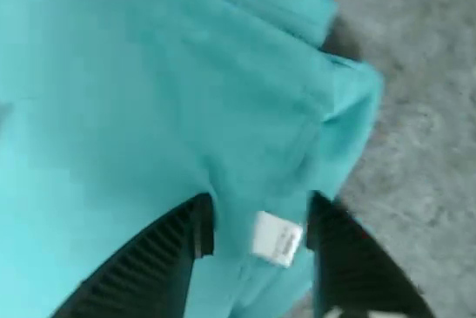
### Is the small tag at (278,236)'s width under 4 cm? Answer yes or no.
yes

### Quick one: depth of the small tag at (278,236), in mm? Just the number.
134

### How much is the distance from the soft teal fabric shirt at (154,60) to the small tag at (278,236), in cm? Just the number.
7.1

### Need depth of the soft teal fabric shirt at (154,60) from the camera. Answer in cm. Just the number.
12.7

